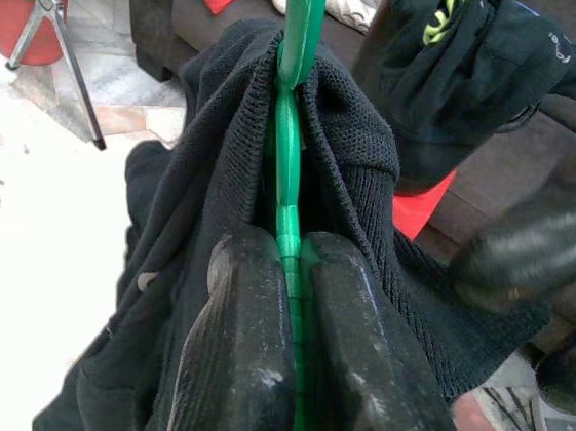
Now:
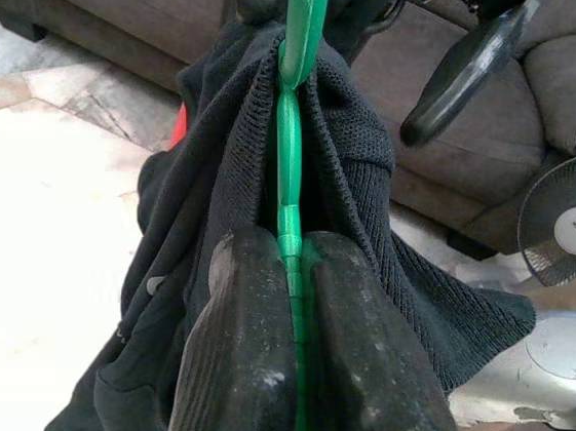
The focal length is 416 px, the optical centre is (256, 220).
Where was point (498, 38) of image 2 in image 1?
out of view
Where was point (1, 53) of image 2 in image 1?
[130, 87]
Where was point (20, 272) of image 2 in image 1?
[94, 285]
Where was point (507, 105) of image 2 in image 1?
out of view
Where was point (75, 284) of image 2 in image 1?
hidden
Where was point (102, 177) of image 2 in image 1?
hidden
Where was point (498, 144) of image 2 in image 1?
out of view
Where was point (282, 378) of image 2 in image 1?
on the gripper
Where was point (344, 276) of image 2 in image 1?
on the gripper
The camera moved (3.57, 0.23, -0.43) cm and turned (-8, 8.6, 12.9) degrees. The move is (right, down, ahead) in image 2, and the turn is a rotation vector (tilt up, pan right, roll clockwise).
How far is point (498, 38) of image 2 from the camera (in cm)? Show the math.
In image 1: out of view, so can't triangulate
Depth by eye ≈ 17.3 cm
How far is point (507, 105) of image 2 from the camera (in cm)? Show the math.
In image 1: out of view, so can't triangulate
Depth by eye ≈ 90.8 cm
